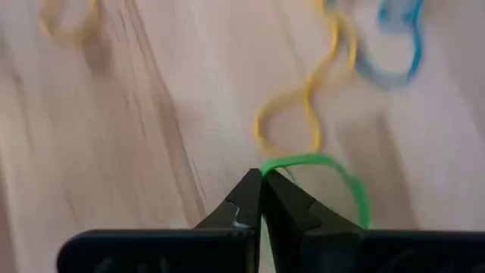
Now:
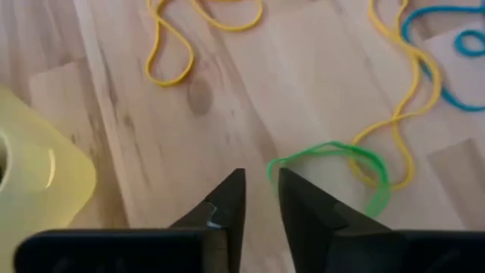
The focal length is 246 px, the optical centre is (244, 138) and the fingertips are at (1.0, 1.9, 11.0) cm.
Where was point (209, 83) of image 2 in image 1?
[111, 37]
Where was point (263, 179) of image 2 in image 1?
[159, 147]
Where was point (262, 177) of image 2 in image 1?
[158, 145]
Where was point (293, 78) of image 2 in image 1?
[206, 41]
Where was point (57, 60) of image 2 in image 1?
out of view
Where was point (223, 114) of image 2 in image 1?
[124, 77]
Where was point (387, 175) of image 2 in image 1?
[292, 147]
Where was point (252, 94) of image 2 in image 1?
[159, 56]
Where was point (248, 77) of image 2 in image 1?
[155, 37]
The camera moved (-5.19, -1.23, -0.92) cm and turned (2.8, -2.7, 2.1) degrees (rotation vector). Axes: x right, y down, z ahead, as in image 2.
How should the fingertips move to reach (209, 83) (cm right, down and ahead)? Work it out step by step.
Match in image 1: (111, 37)
Lens distortion: small
With the camera's turn undone = (111, 37) rotated by (-2.8, 2.7, -2.1) degrees = (125, 57)
Parallax in x = 125 - 209 = -84 px
Pixels from centre = 125 - 244 = -119 px
Depth = (focal length · move right - pixels from centre · move ahead) / parallax = (246 · (-5.19) - (-119) · (-0.92)) / (-84) = (-1276.74 - 109.48) / (-84) = -1386.22 / (-84) = 16.5 cm
Right of the camera = (x - centre x) · depth / focal length = (209 - 244) · 16.5 / 246 = -2.3 cm
Down from the camera = (y - centre y) · depth / focal length = (83 - 138) · 16.5 / 246 = -3.7 cm
From the fingertips = (right, down, depth) - fingertips = (-2.3, -3.7, 16.5) - (1.0, 1.9, 11.0) = (-3.3, -5.6, 5.5) cm
Between the fingers? no
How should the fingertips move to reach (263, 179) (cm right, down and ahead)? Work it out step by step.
Match in image 1: (159, 147)
Lens distortion: small
With the camera's turn undone = (159, 147) rotated by (-2.8, 2.7, -2.1) degrees = (172, 162)
Parallax in x = 172 - 263 = -91 px
Pixels from centre = 172 - 244 = -72 px
Depth = (focal length · move right - pixels from centre · move ahead) / parallax = (246 · (-5.19) - (-72) · (-0.92)) / (-91) = (-1276.74 - 66.24) / (-91) = -1342.98 / (-91) = 14.8 cm
Right of the camera = (x - centre x) · depth / focal length = (263 - 244) · 14.8 / 246 = 1.1 cm
Down from the camera = (y - centre y) · depth / focal length = (179 - 138) · 14.8 / 246 = 2.5 cm
From the fingertips = (right, down, depth) - fingertips = (1.1, 2.5, 14.8) - (1.0, 1.9, 11.0) = (0.1, 0.6, 3.8) cm
Between the fingers? no
